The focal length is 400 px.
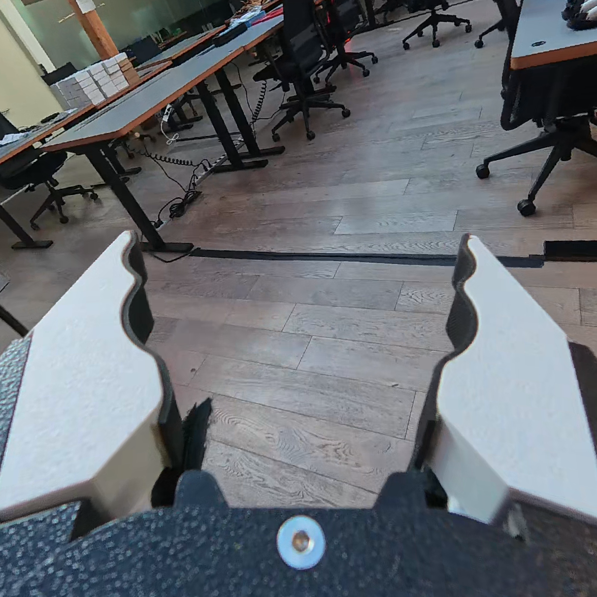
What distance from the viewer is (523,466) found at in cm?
6.5

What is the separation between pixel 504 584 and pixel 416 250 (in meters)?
1.823

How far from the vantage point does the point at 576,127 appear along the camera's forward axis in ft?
5.287

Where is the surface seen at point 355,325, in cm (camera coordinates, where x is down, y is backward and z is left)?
(9.7, -160.2, -22.7)

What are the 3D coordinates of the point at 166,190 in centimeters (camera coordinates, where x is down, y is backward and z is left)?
(-97.8, -344.6, 117.6)

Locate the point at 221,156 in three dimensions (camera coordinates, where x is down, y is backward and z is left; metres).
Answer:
(-1.310, -3.493, 0.700)

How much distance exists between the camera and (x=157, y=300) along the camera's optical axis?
222.9 centimetres

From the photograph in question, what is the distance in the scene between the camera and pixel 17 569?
0.053m

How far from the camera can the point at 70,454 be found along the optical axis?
6.5 centimetres

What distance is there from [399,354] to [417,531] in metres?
1.430

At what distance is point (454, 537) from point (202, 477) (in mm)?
36

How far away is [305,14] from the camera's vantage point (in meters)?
2.799

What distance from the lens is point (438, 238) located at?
179.0 cm

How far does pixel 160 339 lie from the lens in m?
1.969

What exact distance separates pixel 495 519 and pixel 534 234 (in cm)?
183.2

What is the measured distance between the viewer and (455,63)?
325.9 centimetres
